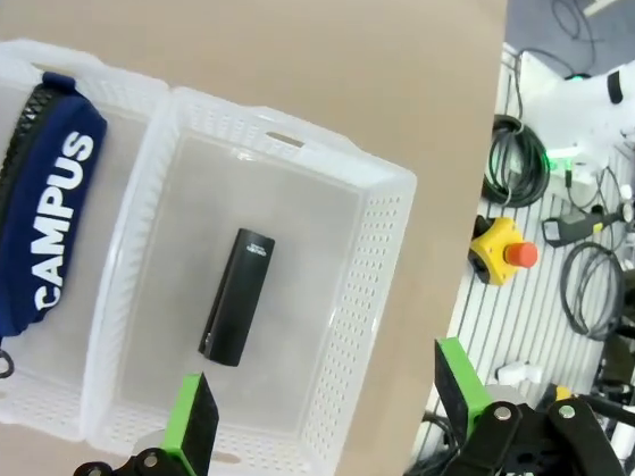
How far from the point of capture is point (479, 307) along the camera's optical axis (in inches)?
24.15

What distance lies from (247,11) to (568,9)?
213.9cm

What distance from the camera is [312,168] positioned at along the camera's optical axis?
38.3 cm

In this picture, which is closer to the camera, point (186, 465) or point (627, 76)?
point (186, 465)

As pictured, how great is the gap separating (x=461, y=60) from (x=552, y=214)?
360 millimetres

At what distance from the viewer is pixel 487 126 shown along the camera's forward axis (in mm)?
460

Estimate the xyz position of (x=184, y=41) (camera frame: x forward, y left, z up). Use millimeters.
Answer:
(352, 127, 190)

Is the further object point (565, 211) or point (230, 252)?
point (565, 211)

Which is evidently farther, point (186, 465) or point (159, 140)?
point (159, 140)

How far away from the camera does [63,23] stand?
1.026ft

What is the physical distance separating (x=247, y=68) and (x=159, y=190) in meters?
0.14

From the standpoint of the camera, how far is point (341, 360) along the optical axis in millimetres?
361

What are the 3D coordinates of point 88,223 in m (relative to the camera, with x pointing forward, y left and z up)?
(0.327, 0.204, 0.014)

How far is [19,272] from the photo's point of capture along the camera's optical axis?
0.25 metres

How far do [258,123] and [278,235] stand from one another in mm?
112

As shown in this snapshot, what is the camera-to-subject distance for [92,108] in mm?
279

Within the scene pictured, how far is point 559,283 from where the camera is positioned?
66.8 centimetres
